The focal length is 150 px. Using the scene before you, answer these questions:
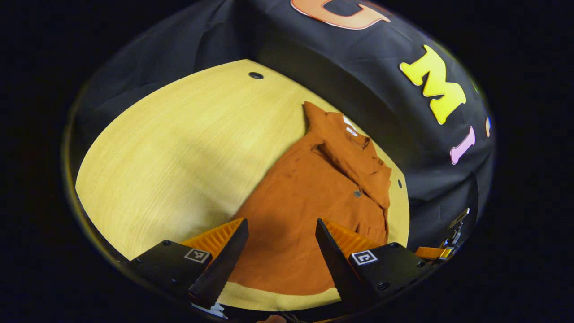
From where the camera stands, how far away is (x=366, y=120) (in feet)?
1.693

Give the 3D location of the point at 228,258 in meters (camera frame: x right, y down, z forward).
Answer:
(-0.042, 0.078, 0.078)

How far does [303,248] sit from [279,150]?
0.211m

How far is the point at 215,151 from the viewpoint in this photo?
0.218 m

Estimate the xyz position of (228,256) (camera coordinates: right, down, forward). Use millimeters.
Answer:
(-42, 76, 79)

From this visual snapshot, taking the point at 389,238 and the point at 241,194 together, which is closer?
the point at 241,194

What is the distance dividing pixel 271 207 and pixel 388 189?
1.357ft

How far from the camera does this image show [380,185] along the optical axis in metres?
0.373

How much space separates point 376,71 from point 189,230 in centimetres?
63.5

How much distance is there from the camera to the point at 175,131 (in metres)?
0.192

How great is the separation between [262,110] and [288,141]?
0.112 meters

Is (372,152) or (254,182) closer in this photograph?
(254,182)

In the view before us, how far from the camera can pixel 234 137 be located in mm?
250

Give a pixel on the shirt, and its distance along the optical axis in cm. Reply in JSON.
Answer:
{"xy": [323, 211], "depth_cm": 24.8}

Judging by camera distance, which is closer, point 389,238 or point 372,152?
point 389,238

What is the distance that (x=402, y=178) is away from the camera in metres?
0.631

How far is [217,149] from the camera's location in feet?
0.728

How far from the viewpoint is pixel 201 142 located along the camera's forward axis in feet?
0.692
